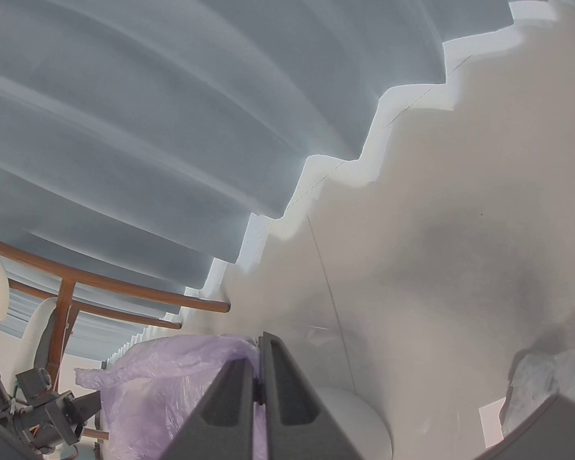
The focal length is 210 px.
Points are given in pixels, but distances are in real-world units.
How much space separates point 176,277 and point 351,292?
529mm

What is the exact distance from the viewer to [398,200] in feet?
1.046

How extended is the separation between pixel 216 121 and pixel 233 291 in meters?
0.393

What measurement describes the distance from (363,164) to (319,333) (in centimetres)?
31.0

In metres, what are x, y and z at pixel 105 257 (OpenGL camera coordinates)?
(-0.501, -0.077, -0.467)

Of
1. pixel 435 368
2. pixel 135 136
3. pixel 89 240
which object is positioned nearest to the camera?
pixel 435 368

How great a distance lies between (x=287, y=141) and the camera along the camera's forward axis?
431mm

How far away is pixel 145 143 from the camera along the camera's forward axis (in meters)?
0.288

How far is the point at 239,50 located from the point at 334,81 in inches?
6.41

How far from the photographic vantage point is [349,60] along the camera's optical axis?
309mm

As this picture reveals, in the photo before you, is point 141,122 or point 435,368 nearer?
point 435,368

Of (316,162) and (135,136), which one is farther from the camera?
(316,162)

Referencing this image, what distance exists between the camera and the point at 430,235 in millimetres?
271

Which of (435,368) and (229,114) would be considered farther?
(229,114)

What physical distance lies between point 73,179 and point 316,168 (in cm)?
52.1

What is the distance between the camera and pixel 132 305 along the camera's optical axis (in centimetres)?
63.0

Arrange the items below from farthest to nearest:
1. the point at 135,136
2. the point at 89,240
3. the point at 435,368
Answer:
the point at 89,240 > the point at 135,136 > the point at 435,368

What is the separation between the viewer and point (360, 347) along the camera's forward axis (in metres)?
0.285

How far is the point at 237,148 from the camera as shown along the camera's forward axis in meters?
0.378

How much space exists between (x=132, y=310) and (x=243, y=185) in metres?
0.671

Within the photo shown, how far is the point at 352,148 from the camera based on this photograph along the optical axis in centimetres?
37.0

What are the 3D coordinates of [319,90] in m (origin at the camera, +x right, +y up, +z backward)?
(0.055, 0.221, -0.307)

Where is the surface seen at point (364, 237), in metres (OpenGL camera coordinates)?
(0.123, -0.012, -0.338)
